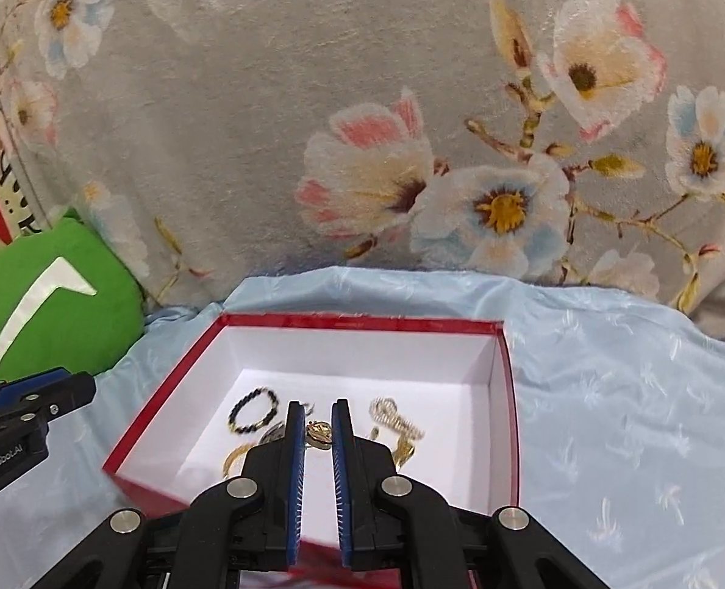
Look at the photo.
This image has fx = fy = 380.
Point (76, 178) lies at roughly 45.3 centimeters from the camera.
The camera is separated from point (124, 182) by 45.8 centimeters.
The camera is separated from point (517, 339) by 42.4 centimeters.
Between point (595, 453) and point (535, 311), the one that comes first in depth is point (595, 453).
The picture puts point (141, 275) at a depth of 57.0 centimeters.
From where the picture was taken, point (222, 142) is about 42.3 centimeters away.
The straight-line distance between point (76, 178) and point (517, 339) is 67.7 centimeters.
